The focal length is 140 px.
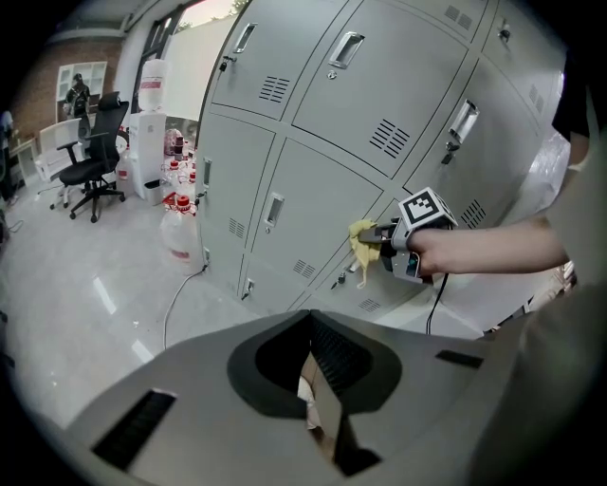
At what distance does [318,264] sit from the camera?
469mm

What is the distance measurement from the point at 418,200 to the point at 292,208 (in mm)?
300

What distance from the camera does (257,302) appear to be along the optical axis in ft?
2.43

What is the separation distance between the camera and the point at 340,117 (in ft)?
0.81

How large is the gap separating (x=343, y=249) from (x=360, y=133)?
298 mm

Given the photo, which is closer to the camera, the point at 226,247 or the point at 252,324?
the point at 252,324

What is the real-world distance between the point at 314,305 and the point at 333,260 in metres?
0.27

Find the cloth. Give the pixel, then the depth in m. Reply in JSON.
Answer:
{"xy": [363, 242], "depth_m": 0.322}

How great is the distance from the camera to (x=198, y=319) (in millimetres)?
661

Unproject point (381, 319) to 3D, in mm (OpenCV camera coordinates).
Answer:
(309, 316, 498)

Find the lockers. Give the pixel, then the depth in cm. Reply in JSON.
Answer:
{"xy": [313, 179], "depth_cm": 33.7}

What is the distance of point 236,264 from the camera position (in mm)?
620

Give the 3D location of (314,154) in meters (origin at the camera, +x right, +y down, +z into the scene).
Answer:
(0.021, -0.203, 0.304)

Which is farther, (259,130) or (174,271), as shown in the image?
(174,271)

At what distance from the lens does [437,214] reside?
0.576 feet

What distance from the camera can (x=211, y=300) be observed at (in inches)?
30.07

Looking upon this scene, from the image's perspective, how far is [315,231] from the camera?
0.41 metres

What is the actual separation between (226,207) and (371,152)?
0.48 m

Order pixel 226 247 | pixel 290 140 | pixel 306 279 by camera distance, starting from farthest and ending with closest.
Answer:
pixel 226 247 → pixel 306 279 → pixel 290 140
